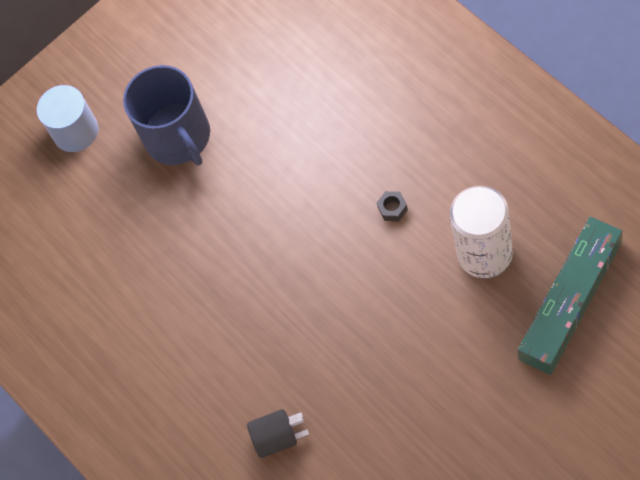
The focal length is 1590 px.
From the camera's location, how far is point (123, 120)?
80.37 inches

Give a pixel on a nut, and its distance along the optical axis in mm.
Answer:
(388,199), 1930 mm

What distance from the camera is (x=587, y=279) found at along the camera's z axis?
1821 mm

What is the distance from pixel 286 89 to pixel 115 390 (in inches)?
17.39

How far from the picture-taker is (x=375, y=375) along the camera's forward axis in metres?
1.85

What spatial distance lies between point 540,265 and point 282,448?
373 mm

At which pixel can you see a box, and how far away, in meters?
(570, 295), 1.816 meters

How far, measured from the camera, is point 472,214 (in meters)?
1.78

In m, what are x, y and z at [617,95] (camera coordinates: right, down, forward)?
(0.536, -0.260, 2.862)

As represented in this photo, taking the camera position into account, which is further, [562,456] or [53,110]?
[53,110]

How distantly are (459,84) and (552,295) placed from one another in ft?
1.06

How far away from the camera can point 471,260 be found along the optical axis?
1834mm

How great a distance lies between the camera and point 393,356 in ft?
6.09

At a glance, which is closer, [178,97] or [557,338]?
[557,338]

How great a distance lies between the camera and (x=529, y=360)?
71.30 inches

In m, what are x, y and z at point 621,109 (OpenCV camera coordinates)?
(0.540, -0.234, 2.850)

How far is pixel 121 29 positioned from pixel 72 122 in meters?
0.19

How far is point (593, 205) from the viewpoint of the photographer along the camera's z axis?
74.66 inches
